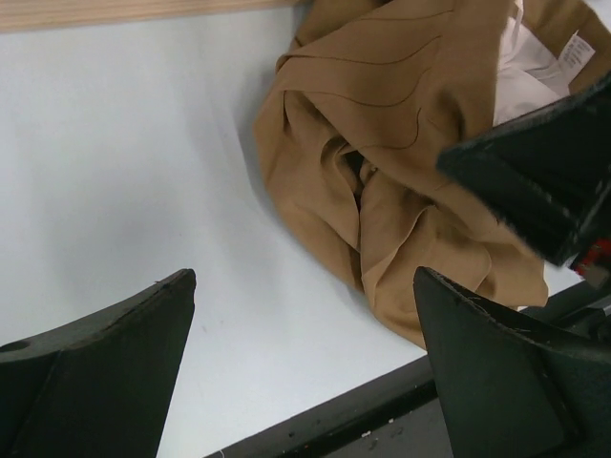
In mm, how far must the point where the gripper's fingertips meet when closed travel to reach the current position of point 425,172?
126

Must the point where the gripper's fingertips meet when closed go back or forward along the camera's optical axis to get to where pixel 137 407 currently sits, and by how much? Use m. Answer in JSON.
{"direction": "back", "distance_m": 0.050}

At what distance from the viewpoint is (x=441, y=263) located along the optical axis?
0.996ft

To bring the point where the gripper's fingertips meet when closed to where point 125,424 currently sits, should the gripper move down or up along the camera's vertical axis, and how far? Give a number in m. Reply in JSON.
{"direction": "down", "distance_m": 0.030}

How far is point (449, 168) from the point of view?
0.19 metres

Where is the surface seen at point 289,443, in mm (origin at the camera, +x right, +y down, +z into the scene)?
(-16, 179, 314)

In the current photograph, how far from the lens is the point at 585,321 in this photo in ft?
1.44

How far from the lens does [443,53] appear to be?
241 mm

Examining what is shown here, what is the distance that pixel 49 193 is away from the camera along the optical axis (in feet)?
0.90

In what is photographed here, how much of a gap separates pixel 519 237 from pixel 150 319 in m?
0.15

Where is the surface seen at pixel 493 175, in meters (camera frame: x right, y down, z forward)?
(0.085, -0.026, 0.171)

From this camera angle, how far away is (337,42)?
0.29 meters

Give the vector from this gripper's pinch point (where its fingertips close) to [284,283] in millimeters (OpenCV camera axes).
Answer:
(-19, 27, 175)

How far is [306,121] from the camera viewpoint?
269mm

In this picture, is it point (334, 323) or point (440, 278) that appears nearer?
point (440, 278)

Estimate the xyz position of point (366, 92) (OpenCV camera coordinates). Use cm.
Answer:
(4.1, -10.1, 26.7)

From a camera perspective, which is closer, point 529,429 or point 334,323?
point 529,429

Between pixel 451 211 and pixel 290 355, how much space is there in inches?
7.05

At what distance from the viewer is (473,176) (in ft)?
0.59

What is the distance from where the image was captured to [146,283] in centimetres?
28.9

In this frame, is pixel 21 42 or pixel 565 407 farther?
pixel 21 42

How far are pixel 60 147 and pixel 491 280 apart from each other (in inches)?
14.56

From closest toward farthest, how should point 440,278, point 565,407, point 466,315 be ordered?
point 565,407, point 466,315, point 440,278

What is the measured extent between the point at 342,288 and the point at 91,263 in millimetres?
206

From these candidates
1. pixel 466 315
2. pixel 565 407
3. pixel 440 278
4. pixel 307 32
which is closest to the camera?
pixel 565 407

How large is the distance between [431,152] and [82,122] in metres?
0.26

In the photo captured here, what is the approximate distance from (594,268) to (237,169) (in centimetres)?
25.6
